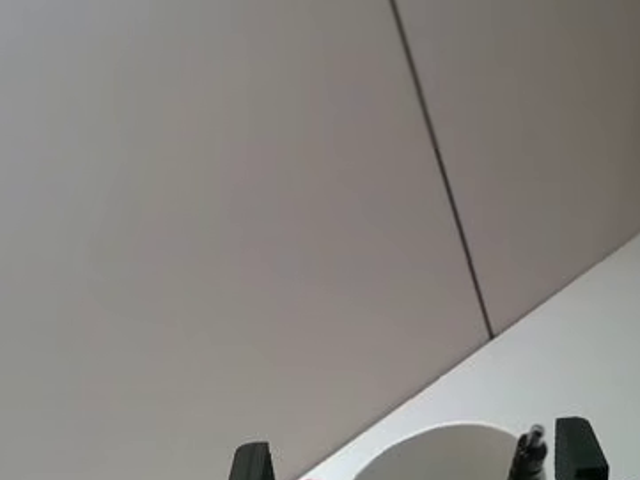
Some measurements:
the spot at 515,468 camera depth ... 26 centimeters
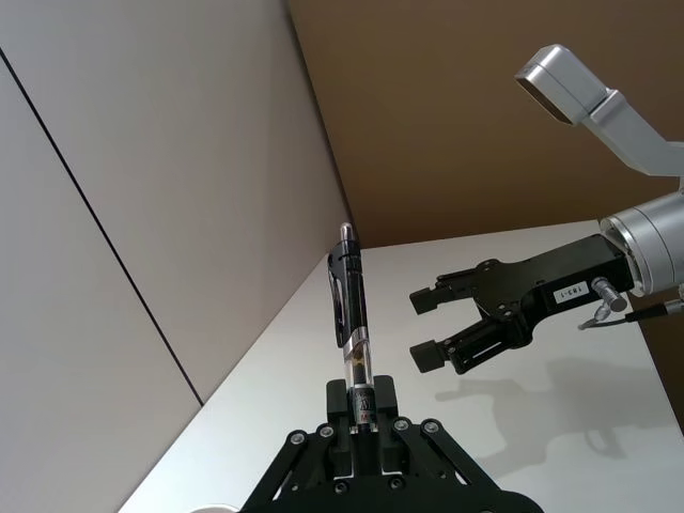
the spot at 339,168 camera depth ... 93 centimeters
